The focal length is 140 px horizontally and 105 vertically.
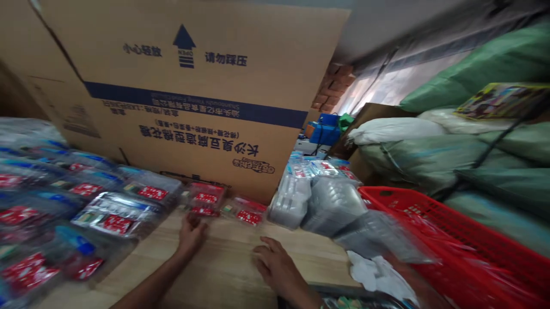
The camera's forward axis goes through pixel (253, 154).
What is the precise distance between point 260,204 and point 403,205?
772 mm

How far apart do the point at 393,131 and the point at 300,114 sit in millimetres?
1068

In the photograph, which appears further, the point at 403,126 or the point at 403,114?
the point at 403,114

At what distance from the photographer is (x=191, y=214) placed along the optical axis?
47.0cm

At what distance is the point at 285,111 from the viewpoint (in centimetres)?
33.2

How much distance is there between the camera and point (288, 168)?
678 millimetres

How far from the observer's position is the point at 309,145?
1.66 metres

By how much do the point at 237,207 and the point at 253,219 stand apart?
0.279 feet

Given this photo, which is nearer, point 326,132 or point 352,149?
point 352,149

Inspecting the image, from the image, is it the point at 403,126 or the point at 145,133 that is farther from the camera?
the point at 403,126

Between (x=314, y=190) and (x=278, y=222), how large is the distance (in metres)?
0.20

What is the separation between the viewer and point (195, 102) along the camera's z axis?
1.205 feet

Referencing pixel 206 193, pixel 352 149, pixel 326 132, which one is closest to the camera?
pixel 206 193

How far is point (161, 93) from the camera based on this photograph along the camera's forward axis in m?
0.37

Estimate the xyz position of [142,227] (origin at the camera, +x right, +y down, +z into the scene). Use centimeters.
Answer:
(-30.7, 26.7, 37.6)

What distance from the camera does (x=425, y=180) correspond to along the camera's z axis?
67.6 centimetres

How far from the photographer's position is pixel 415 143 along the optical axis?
2.378ft

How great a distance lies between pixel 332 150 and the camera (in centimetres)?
161.2

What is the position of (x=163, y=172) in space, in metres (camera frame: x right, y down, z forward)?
(-0.389, 0.100, 0.588)

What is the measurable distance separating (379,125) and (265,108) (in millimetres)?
1159

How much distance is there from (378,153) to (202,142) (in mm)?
1164

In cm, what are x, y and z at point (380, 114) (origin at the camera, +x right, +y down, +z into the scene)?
(104.1, -44.0, 111.9)

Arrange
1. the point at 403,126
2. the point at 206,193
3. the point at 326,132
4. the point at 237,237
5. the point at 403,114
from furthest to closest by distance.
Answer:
the point at 326,132 > the point at 403,114 > the point at 403,126 > the point at 206,193 > the point at 237,237
